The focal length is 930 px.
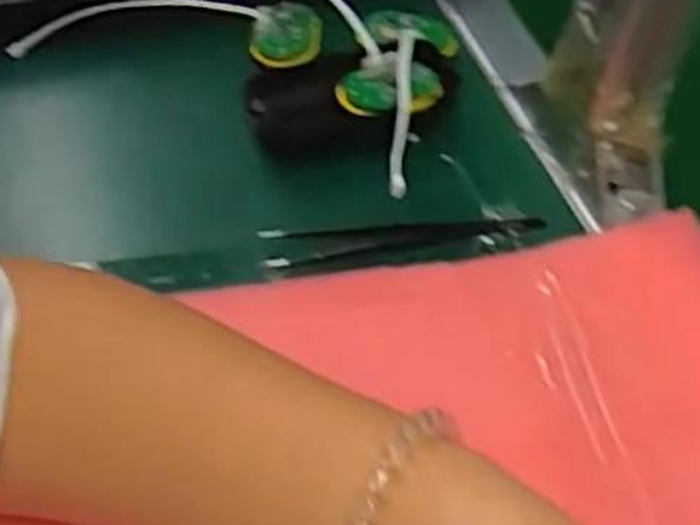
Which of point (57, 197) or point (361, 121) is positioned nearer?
point (361, 121)

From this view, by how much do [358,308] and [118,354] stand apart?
0.134 meters

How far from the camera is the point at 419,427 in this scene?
0.258 metres

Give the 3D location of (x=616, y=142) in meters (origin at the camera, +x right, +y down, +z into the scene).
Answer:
(0.129, -0.058, 0.465)

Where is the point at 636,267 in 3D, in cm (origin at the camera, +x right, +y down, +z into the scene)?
(12.8, 0.2, 42.8)

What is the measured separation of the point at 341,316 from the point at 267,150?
12.9 centimetres

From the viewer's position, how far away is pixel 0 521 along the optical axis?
0.324 meters

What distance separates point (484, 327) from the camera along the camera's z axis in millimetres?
408

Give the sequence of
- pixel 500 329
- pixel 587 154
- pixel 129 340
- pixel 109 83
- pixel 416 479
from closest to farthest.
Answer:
pixel 416 479 < pixel 129 340 < pixel 500 329 < pixel 587 154 < pixel 109 83

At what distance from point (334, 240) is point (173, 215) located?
183 mm

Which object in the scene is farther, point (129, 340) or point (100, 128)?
point (100, 128)

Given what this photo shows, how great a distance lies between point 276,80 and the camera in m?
0.501

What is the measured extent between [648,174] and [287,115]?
18.6 cm

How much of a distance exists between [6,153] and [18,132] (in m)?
0.016

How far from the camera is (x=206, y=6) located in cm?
52.2

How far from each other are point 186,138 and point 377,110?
0.437 feet

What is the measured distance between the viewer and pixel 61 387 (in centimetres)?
30.6

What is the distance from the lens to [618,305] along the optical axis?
41.9 centimetres

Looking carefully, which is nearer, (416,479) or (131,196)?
(416,479)

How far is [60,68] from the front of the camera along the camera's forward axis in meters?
0.523

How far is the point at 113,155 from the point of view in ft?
1.850

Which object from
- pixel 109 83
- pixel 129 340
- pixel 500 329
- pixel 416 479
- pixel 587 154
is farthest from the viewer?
pixel 109 83

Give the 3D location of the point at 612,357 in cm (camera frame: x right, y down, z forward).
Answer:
(11.1, 4.0, 40.7)
